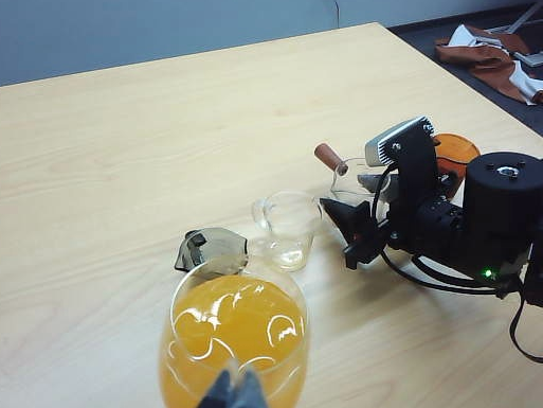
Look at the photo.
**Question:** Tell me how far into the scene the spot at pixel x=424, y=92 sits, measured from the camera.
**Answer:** About 77.7 centimeters

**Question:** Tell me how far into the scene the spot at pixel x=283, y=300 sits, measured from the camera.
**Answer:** About 24.6 centimeters

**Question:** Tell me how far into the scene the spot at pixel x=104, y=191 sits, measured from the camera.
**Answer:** About 54.1 centimeters

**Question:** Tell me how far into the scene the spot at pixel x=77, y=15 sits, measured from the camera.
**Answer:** About 173.5 centimeters

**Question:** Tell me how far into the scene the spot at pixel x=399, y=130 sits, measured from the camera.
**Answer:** About 43.4 centimeters

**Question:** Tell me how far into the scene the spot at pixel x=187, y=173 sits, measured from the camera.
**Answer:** About 57.8 centimeters

